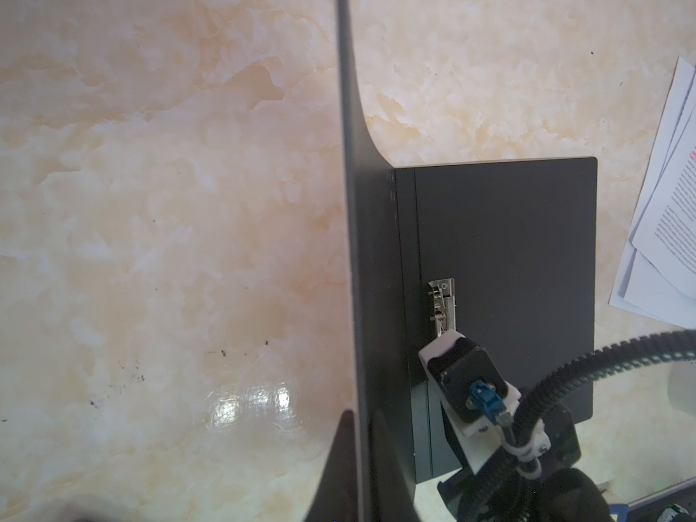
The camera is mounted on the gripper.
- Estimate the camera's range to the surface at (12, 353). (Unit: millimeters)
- About 212 mm
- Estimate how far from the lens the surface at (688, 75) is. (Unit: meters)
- About 0.347 m
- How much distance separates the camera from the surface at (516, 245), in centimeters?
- About 30.3 cm
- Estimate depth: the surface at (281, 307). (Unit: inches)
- About 10.0 in
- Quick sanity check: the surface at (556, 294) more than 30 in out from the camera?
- Nope
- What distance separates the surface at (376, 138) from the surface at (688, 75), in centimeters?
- About 42.7 cm
